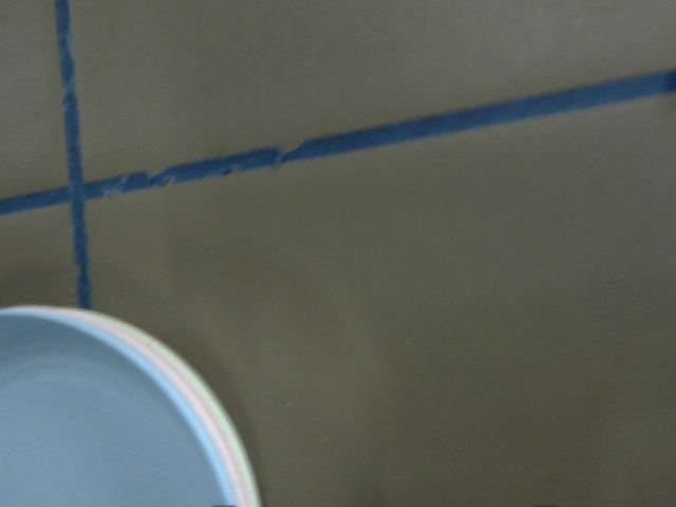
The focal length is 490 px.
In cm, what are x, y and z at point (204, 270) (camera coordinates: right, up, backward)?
(-7.3, -1.0, -26.4)

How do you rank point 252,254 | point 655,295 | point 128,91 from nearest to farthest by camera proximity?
point 655,295 < point 252,254 < point 128,91

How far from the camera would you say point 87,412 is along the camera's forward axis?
0.873 ft

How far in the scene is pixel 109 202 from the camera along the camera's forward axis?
0.919 ft

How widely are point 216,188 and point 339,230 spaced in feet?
0.239

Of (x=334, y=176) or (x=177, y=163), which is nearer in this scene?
(x=334, y=176)

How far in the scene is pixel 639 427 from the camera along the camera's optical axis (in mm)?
214

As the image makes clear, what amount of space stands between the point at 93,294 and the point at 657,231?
0.290 metres

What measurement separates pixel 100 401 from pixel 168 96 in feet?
0.563

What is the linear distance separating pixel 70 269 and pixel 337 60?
7.60 inches

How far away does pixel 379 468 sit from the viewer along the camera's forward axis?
23.8 cm

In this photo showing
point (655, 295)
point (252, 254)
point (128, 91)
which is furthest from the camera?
point (128, 91)

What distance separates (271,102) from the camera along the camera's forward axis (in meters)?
0.258

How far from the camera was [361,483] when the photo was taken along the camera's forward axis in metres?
0.240

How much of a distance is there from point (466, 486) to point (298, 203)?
0.159 meters

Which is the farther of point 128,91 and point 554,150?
point 128,91

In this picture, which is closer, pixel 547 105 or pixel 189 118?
pixel 547 105

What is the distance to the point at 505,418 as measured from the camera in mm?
226

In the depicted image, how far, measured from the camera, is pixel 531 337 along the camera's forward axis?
0.736 feet

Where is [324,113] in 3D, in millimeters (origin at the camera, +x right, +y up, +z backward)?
(-7, 71, -251)

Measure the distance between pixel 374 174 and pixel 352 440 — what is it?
133 millimetres

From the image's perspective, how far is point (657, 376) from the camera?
0.213 m

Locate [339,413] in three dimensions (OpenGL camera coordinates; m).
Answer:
(0.000, -0.081, -0.243)
